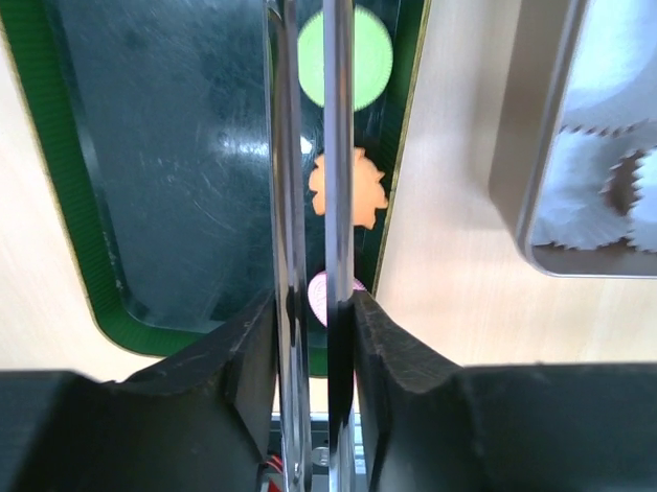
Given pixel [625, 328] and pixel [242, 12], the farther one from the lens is pixel [625, 328].
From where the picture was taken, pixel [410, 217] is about 23.4cm away.
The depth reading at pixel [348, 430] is 12.2cm.
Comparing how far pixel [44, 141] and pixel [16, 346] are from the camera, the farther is pixel [16, 346].
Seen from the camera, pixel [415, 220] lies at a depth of 23.4cm.
